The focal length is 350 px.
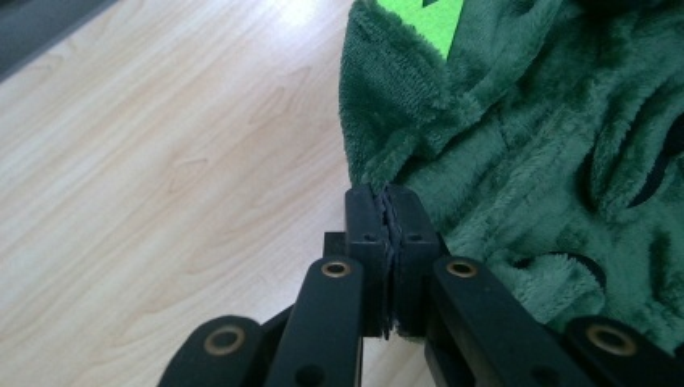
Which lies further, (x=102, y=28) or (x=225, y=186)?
(x=102, y=28)

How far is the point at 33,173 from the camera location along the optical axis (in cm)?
24.1

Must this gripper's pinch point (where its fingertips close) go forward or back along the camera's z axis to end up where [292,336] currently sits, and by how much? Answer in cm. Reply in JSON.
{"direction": "back", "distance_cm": 5.8}

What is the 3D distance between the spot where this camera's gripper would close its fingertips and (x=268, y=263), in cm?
10.8

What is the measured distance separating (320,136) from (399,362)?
14.2 cm

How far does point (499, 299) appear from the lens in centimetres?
6.1

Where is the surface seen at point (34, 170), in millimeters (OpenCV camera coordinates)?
(-215, -17, 242)

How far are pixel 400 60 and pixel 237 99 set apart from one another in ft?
0.58

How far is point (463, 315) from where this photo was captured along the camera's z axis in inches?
2.27

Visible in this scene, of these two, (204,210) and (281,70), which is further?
(281,70)

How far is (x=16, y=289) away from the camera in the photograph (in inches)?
8.24

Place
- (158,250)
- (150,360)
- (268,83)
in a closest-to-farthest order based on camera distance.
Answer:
(150,360) < (158,250) < (268,83)

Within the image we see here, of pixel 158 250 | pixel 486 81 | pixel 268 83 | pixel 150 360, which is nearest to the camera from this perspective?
pixel 486 81

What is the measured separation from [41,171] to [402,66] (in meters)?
0.27

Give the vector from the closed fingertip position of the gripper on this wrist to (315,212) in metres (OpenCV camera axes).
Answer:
(-0.026, 0.004, 0.098)

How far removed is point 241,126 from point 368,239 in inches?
7.33

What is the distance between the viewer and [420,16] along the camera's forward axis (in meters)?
0.10

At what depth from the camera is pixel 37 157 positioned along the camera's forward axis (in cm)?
24.7

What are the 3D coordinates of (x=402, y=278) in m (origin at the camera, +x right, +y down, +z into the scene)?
(0.013, 0.019, 0.079)

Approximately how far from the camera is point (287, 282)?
0.20 m

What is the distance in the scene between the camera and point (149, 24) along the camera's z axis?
0.29 m

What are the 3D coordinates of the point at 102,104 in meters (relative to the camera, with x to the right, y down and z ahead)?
(-0.180, -0.067, 0.261)

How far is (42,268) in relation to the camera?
0.21 m

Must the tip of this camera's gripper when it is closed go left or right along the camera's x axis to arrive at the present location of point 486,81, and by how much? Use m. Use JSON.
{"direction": "right", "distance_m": 0.036}

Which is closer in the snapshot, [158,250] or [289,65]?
[158,250]

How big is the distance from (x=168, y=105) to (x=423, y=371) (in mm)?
240
